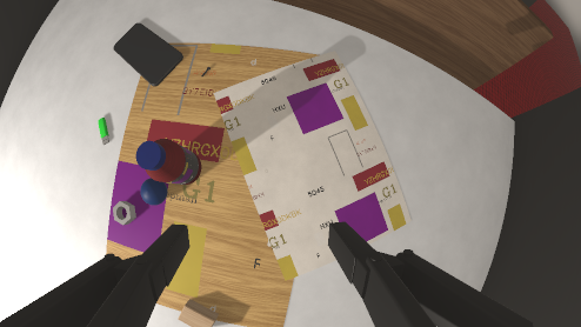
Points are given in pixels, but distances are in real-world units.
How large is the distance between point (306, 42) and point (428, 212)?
0.339m

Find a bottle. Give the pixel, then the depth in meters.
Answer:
(168,161), 0.239 meters

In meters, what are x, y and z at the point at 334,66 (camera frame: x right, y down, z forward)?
(0.074, -0.153, 0.371)

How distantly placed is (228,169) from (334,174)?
0.492ft

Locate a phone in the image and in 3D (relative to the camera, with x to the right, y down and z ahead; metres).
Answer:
(148, 53), at (-0.239, -0.190, 0.344)

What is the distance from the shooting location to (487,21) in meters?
0.369

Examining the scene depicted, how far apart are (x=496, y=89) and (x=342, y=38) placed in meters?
2.027

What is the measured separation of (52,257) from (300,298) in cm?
46.7

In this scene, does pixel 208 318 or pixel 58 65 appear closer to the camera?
pixel 208 318

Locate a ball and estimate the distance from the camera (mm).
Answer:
[153,192], 290 mm

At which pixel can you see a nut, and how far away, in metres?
(120,215), 0.309 metres

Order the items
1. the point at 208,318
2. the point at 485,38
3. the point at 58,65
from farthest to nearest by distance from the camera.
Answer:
the point at 485,38 → the point at 58,65 → the point at 208,318

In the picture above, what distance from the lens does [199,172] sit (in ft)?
1.078

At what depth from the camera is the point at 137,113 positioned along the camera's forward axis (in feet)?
1.110

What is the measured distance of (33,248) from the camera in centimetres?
28.4

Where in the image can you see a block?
(198, 317)

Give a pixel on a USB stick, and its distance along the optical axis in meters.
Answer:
(104, 131), 0.322 meters

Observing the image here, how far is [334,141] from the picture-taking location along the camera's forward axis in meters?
0.355

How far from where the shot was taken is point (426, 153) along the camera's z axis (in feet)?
1.201

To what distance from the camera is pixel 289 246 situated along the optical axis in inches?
13.07

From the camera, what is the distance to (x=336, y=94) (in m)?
0.365

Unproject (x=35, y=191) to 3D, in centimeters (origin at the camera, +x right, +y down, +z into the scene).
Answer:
(-50.4, 6.6, 30.1)

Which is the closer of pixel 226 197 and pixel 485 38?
pixel 226 197
